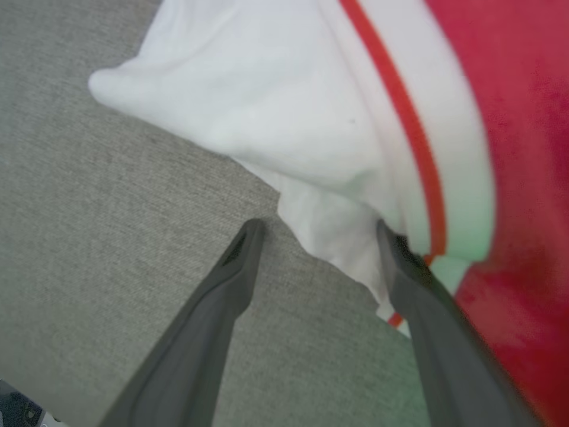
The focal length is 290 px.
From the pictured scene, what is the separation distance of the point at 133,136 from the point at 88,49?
40 millimetres

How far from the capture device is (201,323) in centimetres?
7.1

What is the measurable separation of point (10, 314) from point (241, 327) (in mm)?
110

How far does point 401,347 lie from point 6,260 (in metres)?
0.17

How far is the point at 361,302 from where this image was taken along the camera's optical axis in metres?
0.10

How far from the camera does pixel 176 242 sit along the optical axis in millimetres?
114

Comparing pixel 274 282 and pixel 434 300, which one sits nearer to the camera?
pixel 434 300

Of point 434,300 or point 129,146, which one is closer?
point 434,300

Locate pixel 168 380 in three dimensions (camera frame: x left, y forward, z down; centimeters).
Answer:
(2.3, 5.9, 3.3)

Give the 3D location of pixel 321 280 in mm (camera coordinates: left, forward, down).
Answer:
(-13, 102, 23)

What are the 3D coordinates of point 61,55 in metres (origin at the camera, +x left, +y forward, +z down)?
(0.089, 0.121, -0.063)

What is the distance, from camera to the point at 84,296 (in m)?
0.13

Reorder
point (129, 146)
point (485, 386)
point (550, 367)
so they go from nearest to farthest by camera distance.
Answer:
point (485, 386) < point (550, 367) < point (129, 146)

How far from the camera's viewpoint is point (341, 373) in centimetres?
10.3

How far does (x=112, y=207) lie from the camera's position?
11.9 centimetres

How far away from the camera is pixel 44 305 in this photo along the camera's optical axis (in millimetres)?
132

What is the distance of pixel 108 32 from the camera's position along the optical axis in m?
0.12

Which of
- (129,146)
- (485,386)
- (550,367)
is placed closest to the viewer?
(485,386)

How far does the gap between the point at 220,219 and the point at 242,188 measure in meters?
0.01

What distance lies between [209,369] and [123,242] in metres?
0.07

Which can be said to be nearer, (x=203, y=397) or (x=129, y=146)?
(x=203, y=397)

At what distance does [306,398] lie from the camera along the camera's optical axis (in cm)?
10.7

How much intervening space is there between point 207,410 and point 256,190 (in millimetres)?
66
